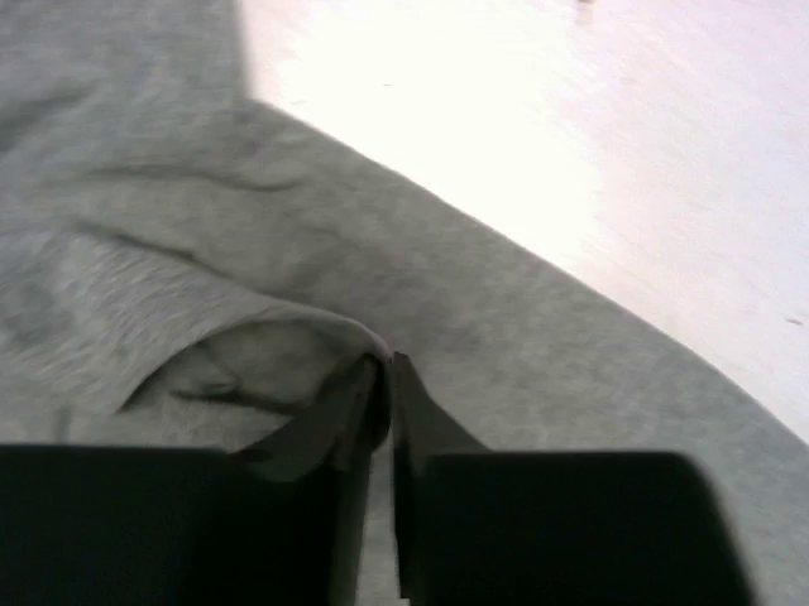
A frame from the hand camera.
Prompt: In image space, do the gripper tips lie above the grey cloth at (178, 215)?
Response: no

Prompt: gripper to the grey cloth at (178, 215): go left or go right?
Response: left

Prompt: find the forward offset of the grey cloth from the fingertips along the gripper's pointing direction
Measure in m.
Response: about 0.053 m

